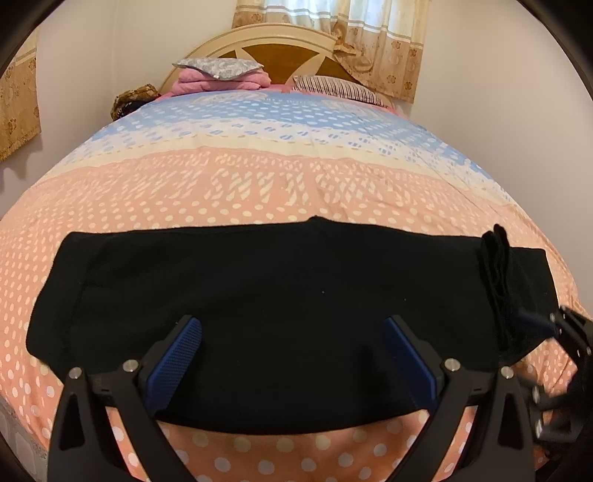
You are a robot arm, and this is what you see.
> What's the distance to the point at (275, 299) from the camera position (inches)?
About 6.0 inches.
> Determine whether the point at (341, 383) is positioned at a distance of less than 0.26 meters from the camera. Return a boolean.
true
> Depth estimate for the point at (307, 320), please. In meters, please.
It's roughly 0.142 meters from the lens.
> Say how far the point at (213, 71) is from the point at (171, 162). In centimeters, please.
Roughly 103.8 centimeters.
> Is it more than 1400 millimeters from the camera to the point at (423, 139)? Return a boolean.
false
